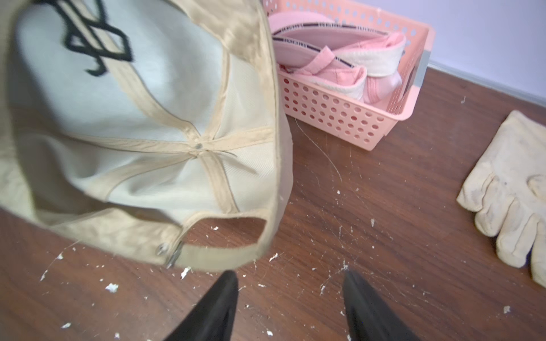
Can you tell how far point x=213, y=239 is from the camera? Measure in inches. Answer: Around 9.9 inches.
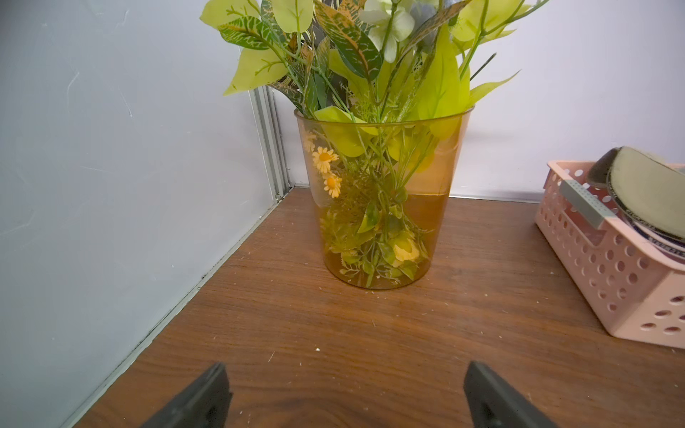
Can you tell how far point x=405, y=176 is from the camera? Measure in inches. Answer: Around 8.1 inches.
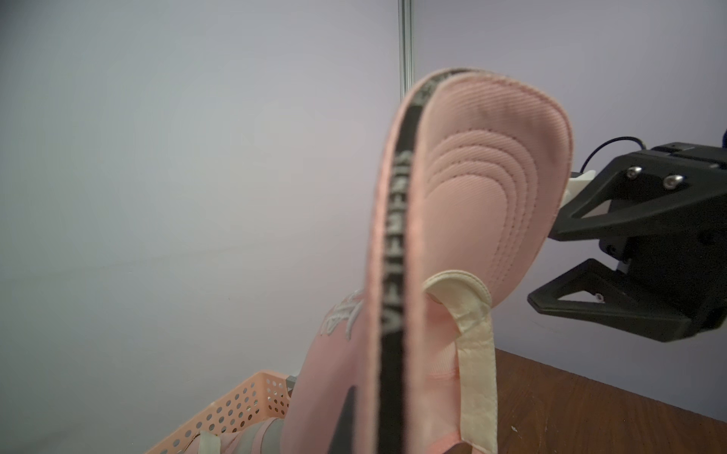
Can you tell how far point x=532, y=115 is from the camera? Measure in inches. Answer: Around 2.9 inches.
